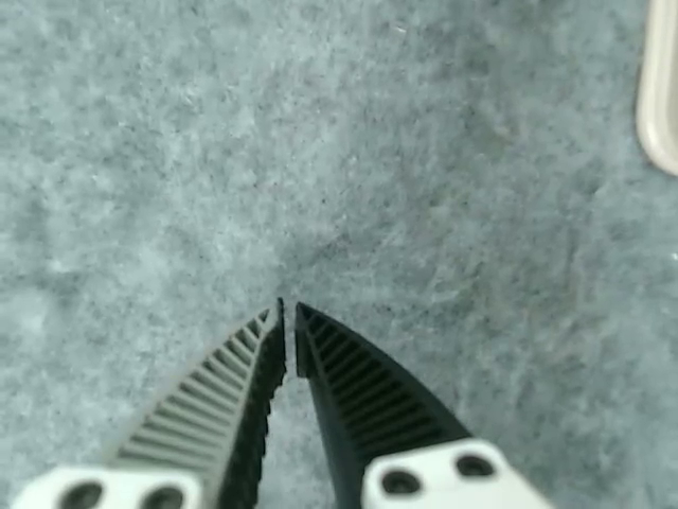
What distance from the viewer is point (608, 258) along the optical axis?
132mm

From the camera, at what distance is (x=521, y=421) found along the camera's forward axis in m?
0.136

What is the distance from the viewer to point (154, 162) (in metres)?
0.122

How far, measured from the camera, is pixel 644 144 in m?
0.129

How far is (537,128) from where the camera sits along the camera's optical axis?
0.127 meters

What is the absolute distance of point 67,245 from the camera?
0.404 ft

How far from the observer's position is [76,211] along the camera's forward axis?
0.122 metres

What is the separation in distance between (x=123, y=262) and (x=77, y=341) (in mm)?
25

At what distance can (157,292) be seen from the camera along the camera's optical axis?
0.126m

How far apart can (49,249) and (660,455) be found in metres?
0.180

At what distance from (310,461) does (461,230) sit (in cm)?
7.6

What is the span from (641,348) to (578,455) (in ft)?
0.117

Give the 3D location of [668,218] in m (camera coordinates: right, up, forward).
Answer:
(0.091, 0.011, 0.132)

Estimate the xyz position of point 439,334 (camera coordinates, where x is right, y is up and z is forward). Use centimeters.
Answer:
(2.8, -2.1, 13.1)

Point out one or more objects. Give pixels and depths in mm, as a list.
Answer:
- basket (662, 95): 128 mm
